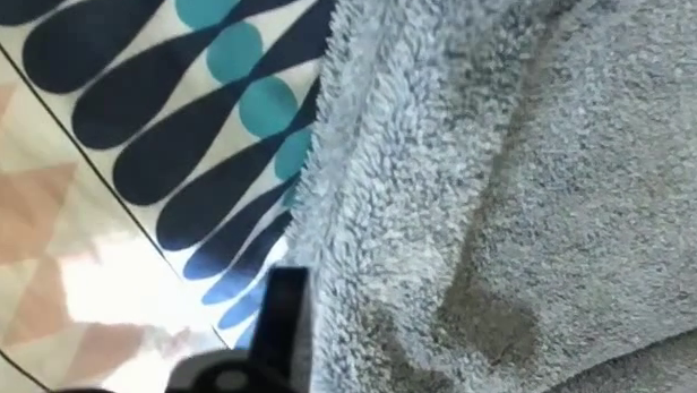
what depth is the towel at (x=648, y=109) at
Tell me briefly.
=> The towel at (x=648, y=109) sits about 0.295m away.
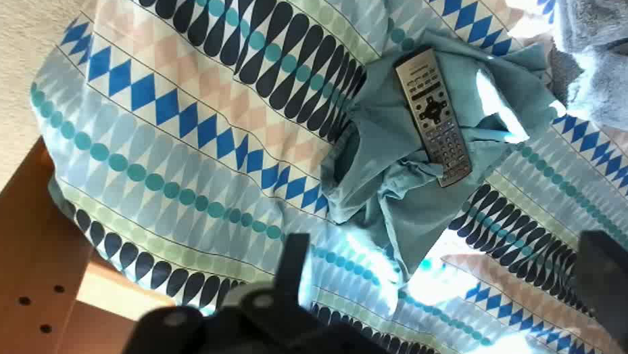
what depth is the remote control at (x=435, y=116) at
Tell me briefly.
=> The remote control at (x=435, y=116) sits about 0.614m away.
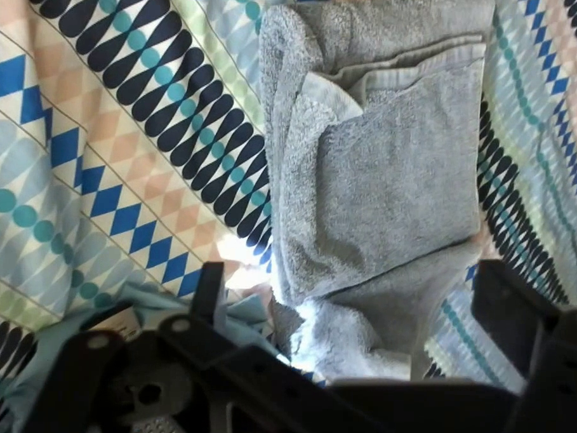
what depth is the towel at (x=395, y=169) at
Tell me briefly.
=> The towel at (x=395, y=169) sits about 0.587m away.
